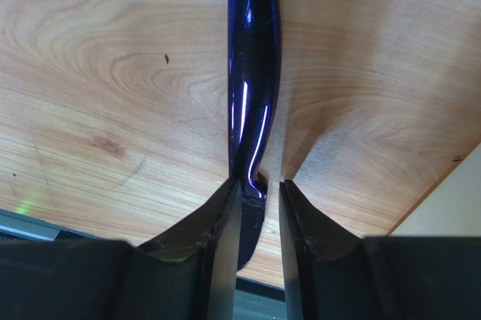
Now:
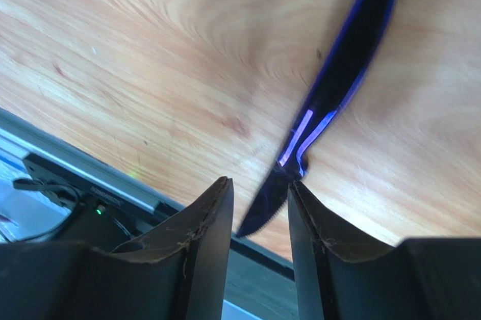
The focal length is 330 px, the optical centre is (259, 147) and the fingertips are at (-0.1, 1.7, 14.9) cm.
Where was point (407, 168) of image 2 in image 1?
[296, 167]
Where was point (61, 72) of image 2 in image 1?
out of view
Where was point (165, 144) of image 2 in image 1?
[37, 174]
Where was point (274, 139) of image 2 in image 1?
[153, 155]
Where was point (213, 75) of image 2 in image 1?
[58, 93]
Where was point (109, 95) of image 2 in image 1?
out of view
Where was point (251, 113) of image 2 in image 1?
[118, 130]
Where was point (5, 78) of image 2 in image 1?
out of view
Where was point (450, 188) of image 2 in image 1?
[341, 180]
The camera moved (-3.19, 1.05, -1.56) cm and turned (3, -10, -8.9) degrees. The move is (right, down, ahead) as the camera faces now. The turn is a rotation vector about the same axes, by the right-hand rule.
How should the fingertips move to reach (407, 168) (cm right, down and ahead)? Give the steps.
In image 1: (296, 167)
Lens distortion: small
Corrected for the turn = (296, 167) rotated by (-3, 10, 8.9) degrees = (351, 196)
Shift in x = 351 − 407 = -56 px
Pixels from centre = 351 − 259 = 92 px
Depth = (focal length × move right − pixels from centre × move ahead) ÷ shift = (330 × (-3.19) − 92 × (-1.56)) ÷ (-56) = (-1052.7 − (-143.52)) ÷ (-56) = -909.18 ÷ (-56) = 16.2 cm
Right of the camera = (x − centre x) × depth ÷ focal length = (407 − 259) × 16.2 ÷ 330 = 7.3 cm
Down from the camera = (y − centre y) × depth ÷ focal length = (168 − 147) × 16.2 ÷ 330 = 1.0 cm
Offset = (right, down, depth) − fingertips = (7.3, 1.0, 16.2) − (-0.1, 1.7, 14.9) = (7.4, -0.7, 1.3) cm
Would the fingertips close on that exact spot? no
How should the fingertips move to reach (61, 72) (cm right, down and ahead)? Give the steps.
In image 1: out of view, so can't triangulate
Depth by eye ≈ 21.8 cm
Right of the camera ≈ -13.3 cm
Down from the camera ≈ -5.0 cm
Offset = (right, down, depth) − fingertips = (-13.3, -5.0, 21.8) − (-0.1, 1.7, 14.9) = (-13.2, -6.7, 6.9) cm
Would the fingertips close on that exact spot? no
